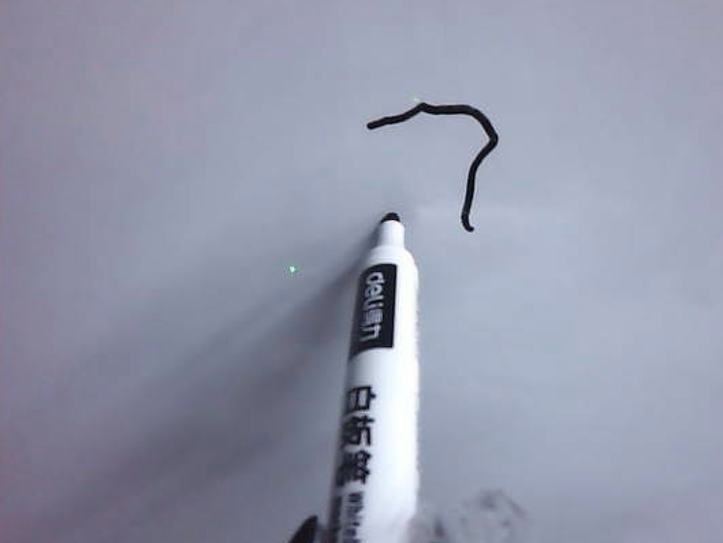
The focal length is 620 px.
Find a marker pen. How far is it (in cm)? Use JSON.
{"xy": [372, 506], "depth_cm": 9.4}
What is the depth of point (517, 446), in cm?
18.1
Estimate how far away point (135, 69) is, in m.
0.162
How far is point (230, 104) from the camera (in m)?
0.161
